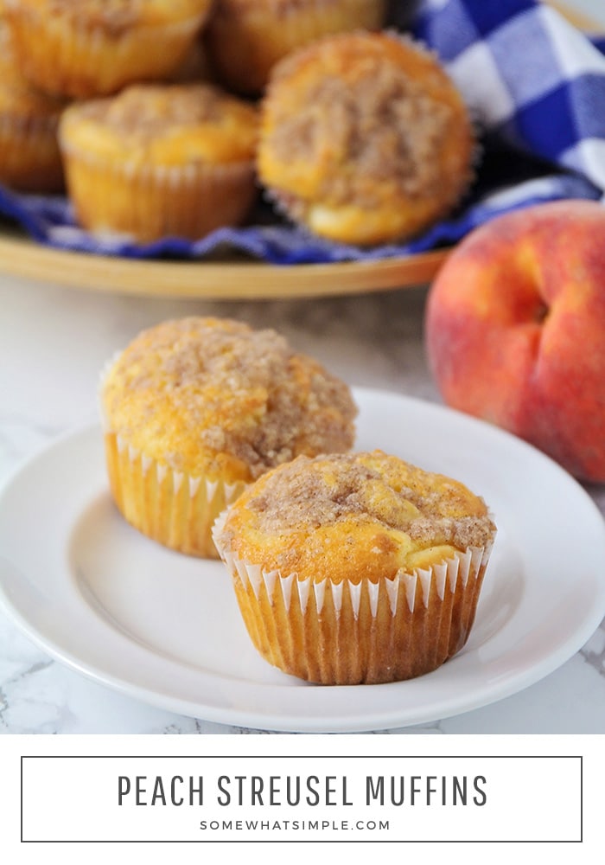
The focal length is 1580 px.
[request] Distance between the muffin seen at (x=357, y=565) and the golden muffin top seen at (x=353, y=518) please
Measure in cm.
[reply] 1.4
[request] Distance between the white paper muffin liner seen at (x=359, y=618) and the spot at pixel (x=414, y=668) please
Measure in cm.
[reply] 2.2
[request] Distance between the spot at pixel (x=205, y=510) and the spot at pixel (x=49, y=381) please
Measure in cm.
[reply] 15.1
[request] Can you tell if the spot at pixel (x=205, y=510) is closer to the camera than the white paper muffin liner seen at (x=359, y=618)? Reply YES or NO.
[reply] NO
